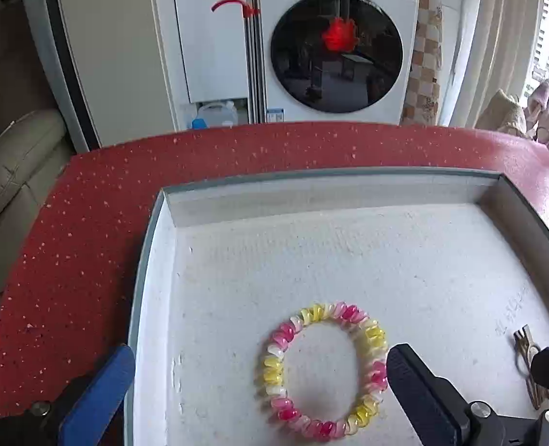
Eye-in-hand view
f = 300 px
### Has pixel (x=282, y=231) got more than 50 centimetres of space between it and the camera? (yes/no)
no

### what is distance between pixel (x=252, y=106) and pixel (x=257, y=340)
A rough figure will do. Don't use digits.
ninety-two centimetres

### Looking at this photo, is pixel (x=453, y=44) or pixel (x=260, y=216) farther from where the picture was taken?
pixel (x=453, y=44)

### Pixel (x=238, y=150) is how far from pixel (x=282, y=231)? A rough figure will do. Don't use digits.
thirteen centimetres

